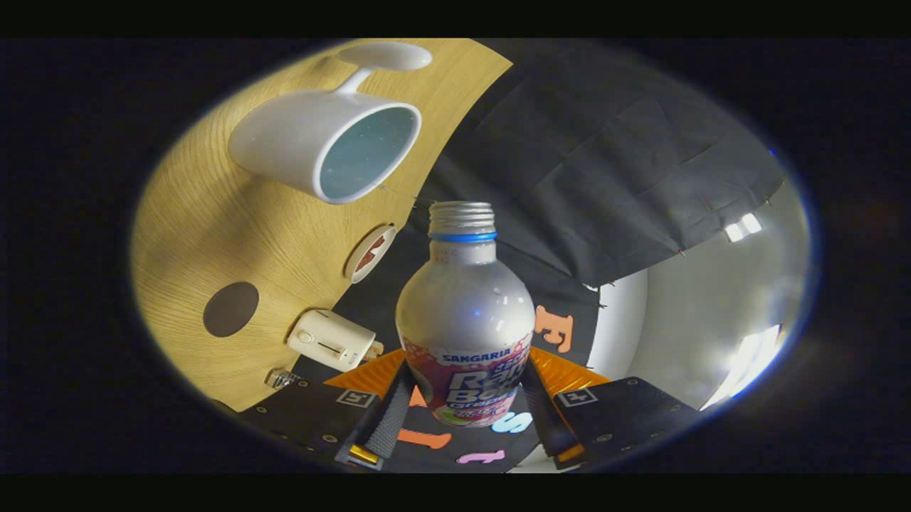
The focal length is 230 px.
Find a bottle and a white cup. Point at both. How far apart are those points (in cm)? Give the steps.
Bottle: pixel (463, 308), depth ≈ 8.5 cm
White cup: pixel (321, 139), depth ≈ 7.4 cm
Gap across the image ≈ 10.3 cm
Depth gap = 8.5 − 7.4 = 1.1 cm
Total distance = √(gap across the image² + depth gap²) = √(10.3² + 1.1²) = 10.4 cm
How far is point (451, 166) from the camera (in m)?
0.779
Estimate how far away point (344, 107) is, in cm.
7.6
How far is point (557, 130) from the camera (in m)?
0.537
